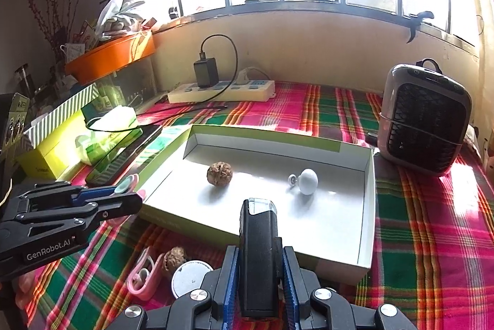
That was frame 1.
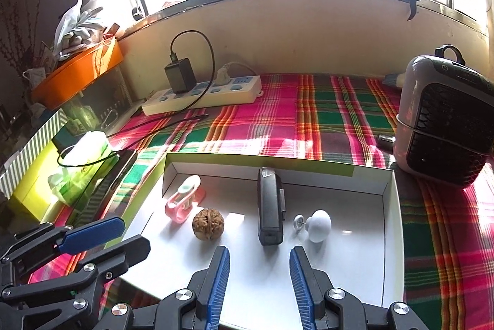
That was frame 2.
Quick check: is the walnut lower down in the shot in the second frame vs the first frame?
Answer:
yes
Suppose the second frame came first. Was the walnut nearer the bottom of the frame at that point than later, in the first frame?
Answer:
yes
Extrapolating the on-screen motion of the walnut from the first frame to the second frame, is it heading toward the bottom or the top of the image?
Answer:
the bottom
